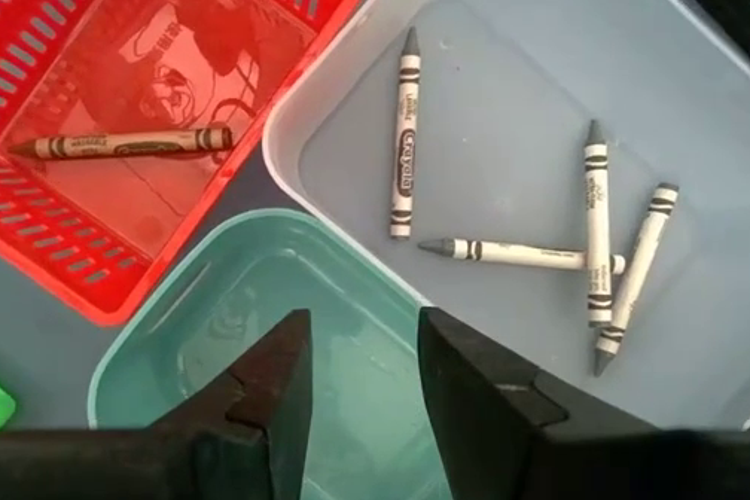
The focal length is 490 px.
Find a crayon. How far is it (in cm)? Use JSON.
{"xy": [665, 194], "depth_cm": 20.9}
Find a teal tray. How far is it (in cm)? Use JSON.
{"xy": [271, 265], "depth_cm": 21.0}
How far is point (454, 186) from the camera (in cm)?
21.2
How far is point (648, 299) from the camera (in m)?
0.216
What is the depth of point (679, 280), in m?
0.216
